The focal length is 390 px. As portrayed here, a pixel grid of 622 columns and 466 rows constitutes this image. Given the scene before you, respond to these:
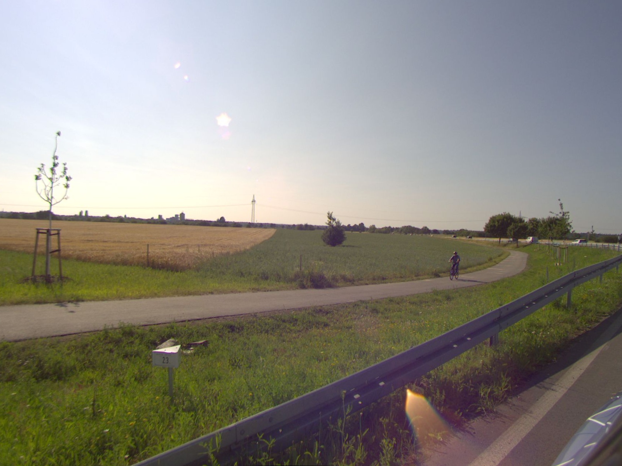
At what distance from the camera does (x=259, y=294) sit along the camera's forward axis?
12517mm

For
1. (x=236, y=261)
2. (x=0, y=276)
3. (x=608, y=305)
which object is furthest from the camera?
(x=236, y=261)

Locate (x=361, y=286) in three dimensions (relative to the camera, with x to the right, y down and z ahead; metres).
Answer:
(2.26, 2.30, 17.58)

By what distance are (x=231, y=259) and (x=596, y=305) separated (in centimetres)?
1741

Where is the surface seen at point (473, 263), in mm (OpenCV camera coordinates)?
(15668, 2857, 38166)

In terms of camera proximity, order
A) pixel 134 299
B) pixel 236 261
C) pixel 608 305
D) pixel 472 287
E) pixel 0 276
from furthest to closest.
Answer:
pixel 236 261 → pixel 472 287 → pixel 0 276 → pixel 134 299 → pixel 608 305

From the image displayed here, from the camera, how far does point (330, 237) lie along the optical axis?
245ft

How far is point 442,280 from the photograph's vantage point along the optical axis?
22.7m

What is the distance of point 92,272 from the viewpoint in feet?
49.3

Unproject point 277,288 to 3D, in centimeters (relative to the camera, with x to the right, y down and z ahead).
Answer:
(-125, 197, 1423)

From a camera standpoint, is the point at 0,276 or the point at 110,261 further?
the point at 110,261

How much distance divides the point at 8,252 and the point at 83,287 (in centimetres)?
1605

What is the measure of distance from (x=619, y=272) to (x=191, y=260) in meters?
17.5

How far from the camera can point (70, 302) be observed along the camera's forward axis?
9.11 metres

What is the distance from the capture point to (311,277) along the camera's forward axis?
1631 cm

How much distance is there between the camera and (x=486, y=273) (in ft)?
100

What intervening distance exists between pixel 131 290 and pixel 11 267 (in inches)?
292

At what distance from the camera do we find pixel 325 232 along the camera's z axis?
76.1m

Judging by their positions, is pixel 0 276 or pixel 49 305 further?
pixel 0 276

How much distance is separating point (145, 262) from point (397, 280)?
13.1 metres

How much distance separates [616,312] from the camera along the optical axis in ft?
24.7

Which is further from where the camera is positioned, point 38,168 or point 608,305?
point 38,168

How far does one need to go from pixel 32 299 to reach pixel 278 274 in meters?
9.73
